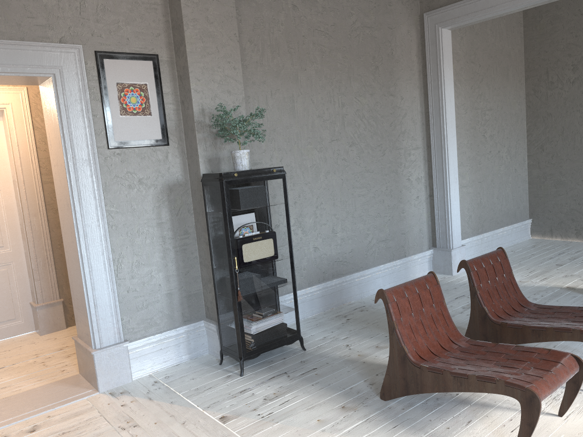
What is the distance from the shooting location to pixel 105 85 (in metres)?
3.53

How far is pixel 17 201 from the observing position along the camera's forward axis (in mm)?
4869

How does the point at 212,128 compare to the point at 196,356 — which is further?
the point at 196,356

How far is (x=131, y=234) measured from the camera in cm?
370

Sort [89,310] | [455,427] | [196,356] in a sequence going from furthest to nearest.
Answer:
[196,356]
[89,310]
[455,427]

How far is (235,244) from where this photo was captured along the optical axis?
356cm

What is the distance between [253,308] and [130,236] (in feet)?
3.42

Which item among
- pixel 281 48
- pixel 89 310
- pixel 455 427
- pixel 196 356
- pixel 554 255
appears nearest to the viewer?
pixel 455 427

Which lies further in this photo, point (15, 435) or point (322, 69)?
point (322, 69)

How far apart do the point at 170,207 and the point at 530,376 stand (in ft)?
8.94

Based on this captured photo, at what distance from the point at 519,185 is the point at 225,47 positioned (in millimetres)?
5076

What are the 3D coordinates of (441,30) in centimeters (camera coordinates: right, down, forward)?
(140, -206, 551)

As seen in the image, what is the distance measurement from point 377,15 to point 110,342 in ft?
13.2

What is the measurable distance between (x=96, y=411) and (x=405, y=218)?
3.66 metres

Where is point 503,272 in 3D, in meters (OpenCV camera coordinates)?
(1.40, 0.40, 3.72)

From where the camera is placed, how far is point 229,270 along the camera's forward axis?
141 inches

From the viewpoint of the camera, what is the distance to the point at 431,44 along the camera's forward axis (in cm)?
561

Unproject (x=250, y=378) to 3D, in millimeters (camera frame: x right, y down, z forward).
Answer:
(-449, 1138, 3592)

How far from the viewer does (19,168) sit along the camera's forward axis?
4.80 meters

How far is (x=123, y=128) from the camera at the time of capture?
3623mm

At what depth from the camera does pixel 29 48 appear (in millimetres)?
3211

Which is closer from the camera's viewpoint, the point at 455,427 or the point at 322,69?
the point at 455,427

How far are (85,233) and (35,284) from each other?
1.93m
